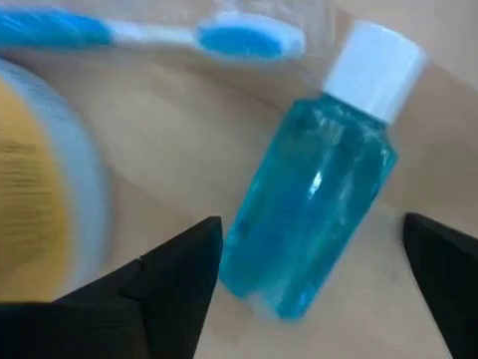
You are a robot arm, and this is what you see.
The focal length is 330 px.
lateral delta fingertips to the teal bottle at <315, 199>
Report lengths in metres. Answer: 0.003 m left
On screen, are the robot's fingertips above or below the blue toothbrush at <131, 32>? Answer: below
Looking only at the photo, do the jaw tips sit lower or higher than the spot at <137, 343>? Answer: higher
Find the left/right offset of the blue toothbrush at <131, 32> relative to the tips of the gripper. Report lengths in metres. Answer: 0.065 m left
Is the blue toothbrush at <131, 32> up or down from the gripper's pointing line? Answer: up
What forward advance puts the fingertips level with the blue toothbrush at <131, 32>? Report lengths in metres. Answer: 0.027 m
